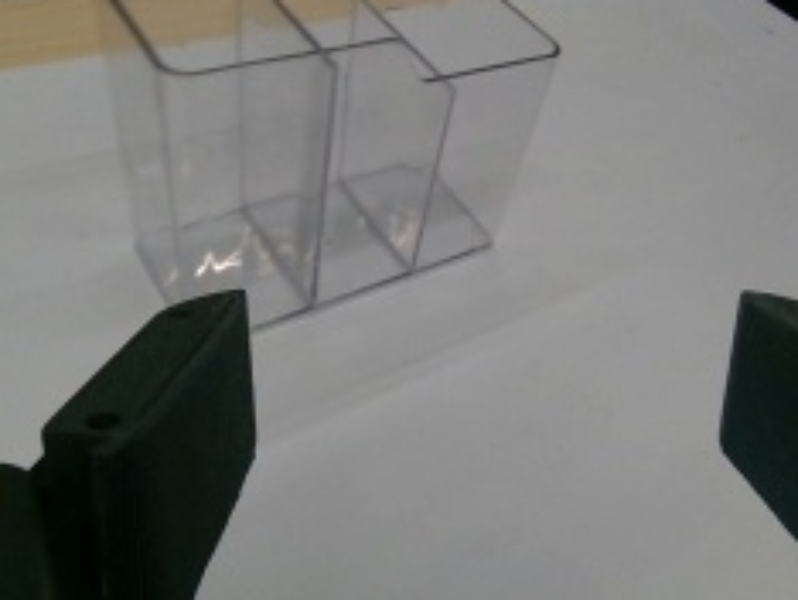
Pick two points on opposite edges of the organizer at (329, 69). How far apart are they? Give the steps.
Physical span ≈ 13.6 cm
Opposite edges: (120, 149), (550, 76)
Span in pixels = √((550 − 120)² + (149 − 76)²) = 436 px
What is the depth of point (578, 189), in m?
0.337
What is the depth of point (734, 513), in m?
0.241
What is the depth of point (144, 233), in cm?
24.1
